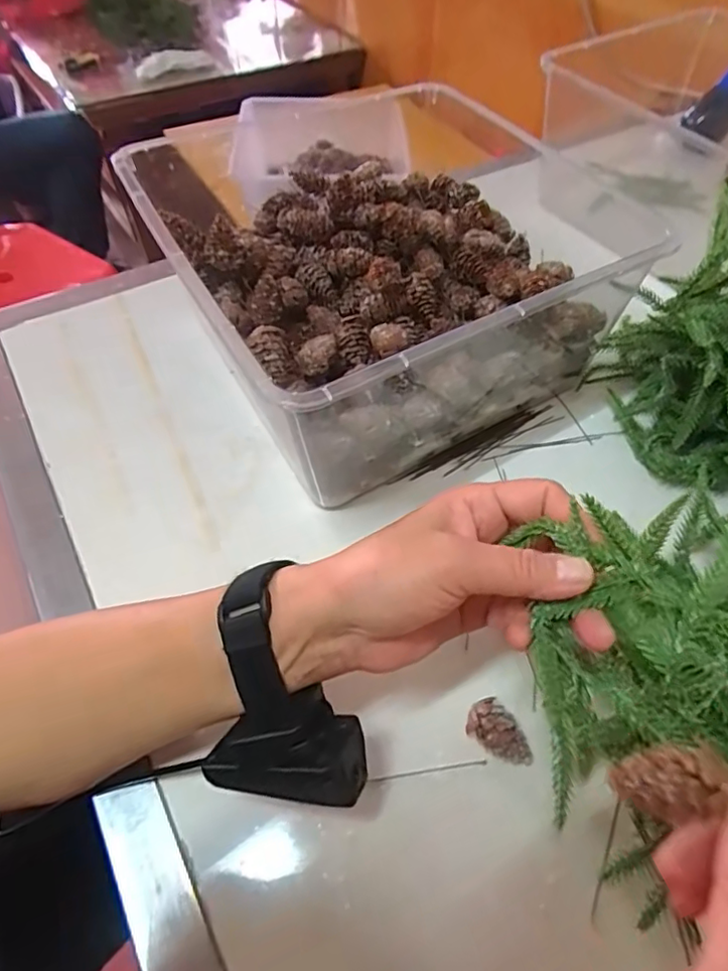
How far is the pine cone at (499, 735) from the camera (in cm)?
30.1
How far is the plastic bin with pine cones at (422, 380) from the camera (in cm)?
44.0
